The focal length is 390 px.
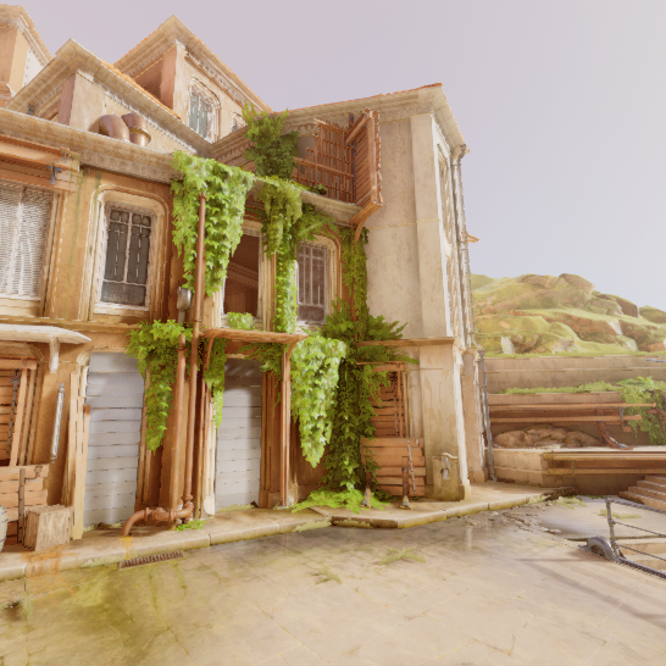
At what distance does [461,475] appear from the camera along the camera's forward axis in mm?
10851

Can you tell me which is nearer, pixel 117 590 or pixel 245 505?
pixel 117 590

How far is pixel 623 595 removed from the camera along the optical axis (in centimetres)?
553

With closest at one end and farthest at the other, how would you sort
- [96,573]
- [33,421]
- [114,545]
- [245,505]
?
1. [96,573]
2. [114,545]
3. [33,421]
4. [245,505]

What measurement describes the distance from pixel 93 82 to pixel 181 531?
1317cm

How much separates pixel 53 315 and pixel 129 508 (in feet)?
15.4

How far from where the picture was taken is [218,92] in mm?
16891

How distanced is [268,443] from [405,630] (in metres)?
6.41

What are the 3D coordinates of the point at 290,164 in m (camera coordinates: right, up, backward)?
(-1.47, 5.95, -13.76)

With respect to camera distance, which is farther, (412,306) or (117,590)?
(412,306)

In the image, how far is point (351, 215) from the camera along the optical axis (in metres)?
13.0

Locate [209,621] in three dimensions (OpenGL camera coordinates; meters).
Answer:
(-1.60, -3.73, -5.05)

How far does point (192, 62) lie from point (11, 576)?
1746 cm

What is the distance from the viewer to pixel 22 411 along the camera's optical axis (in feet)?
27.0

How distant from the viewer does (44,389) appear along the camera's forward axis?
838 cm

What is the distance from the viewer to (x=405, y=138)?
1341 centimetres

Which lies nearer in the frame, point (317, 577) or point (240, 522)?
point (317, 577)

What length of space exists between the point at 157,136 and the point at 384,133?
8.03 m

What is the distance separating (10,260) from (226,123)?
11.5 meters

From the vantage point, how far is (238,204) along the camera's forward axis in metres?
10.8

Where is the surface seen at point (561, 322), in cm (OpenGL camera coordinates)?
(1443, 66, -2456)

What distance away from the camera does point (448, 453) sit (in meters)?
11.0

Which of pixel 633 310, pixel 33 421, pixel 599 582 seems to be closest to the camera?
pixel 599 582
